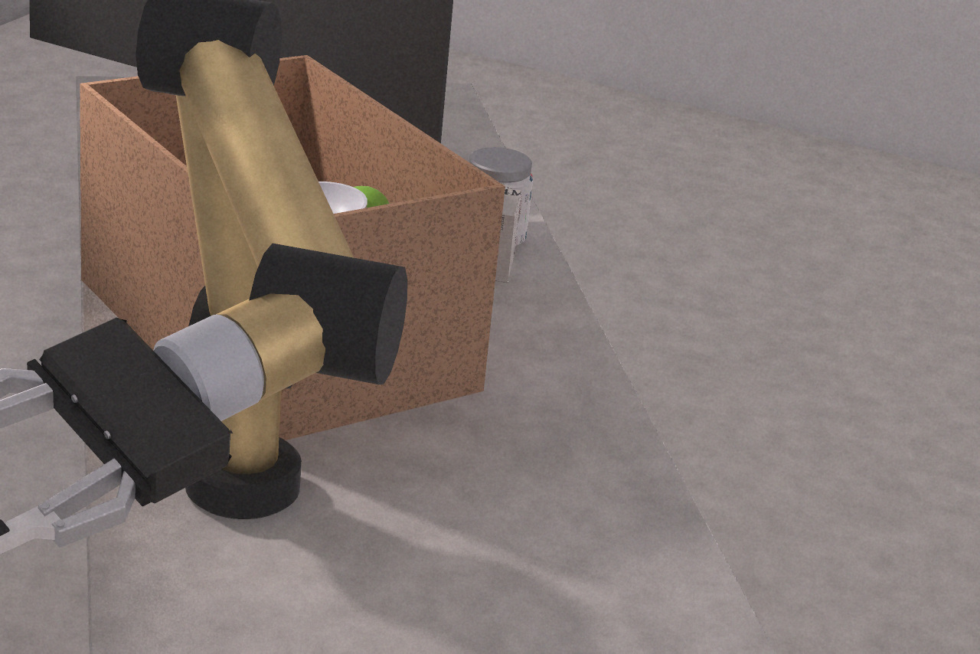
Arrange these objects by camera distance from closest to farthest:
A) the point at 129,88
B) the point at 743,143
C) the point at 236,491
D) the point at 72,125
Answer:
the point at 236,491, the point at 129,88, the point at 72,125, the point at 743,143

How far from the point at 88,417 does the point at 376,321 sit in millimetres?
181

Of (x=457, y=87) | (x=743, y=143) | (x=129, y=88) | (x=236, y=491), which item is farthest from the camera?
(x=743, y=143)

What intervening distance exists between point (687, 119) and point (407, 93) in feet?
9.988

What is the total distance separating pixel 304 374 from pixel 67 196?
10.752ft

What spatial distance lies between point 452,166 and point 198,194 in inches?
16.85

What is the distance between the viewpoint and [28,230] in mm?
4127

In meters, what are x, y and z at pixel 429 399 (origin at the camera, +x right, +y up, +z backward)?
(-0.058, -0.070, -1.825)

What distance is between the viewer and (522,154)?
216.1 cm

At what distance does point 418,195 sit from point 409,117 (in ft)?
1.025

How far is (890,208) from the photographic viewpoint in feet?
15.418

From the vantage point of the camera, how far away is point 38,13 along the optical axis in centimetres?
236.1

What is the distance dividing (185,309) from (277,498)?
251mm

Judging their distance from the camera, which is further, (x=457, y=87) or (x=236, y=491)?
(x=457, y=87)

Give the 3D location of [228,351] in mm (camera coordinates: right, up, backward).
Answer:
(-154, -15, -1114)

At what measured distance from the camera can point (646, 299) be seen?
4110 millimetres

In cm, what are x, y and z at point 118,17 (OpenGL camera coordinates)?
(-45.5, 37.9, -230.8)

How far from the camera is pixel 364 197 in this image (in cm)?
177.7

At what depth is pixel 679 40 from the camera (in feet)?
16.952

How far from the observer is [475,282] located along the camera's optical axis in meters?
1.793

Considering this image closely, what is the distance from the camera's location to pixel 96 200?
1.916 meters
